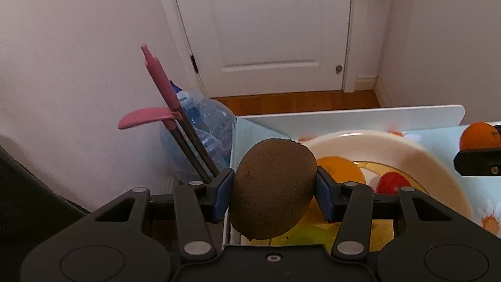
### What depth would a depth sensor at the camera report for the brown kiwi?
approx. 124mm

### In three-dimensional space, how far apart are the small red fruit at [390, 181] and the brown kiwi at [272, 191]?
approx. 134mm

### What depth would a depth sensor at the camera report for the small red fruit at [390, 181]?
approx. 206mm

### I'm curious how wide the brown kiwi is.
approx. 42mm

